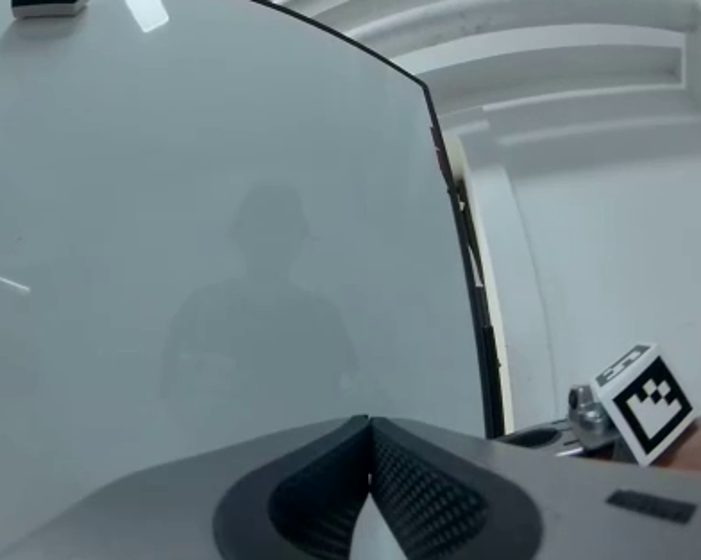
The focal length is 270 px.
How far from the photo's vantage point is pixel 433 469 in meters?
0.07

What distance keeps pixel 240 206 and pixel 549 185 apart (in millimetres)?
849

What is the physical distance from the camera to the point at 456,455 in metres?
0.07

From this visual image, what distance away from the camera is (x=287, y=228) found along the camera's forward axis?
277mm

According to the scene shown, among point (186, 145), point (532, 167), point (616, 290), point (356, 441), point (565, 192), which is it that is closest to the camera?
point (356, 441)

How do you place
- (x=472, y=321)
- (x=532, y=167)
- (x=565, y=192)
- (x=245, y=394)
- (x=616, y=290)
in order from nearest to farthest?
(x=245, y=394) → (x=472, y=321) → (x=616, y=290) → (x=565, y=192) → (x=532, y=167)

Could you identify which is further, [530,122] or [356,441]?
[530,122]

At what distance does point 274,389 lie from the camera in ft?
0.74

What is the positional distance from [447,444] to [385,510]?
40 mm

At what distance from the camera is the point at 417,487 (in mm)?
71

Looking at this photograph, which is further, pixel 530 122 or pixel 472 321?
pixel 530 122

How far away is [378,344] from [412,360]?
5.3cm

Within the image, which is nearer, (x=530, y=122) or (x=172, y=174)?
(x=172, y=174)

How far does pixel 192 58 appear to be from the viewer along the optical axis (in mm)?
266

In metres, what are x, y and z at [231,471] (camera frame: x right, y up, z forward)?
(-0.034, -0.053, 0.062)

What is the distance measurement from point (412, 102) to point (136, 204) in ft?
1.75

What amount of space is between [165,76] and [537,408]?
91.5 cm

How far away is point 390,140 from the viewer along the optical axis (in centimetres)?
41.7

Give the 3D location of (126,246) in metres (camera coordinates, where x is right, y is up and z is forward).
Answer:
(-0.190, 0.029, 0.193)

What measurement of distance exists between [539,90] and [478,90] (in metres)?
0.23

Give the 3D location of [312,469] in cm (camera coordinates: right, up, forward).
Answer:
(-1.2, -5.5, 6.9)

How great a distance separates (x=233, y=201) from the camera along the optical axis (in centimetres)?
25.4

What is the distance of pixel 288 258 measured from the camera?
0.27 metres
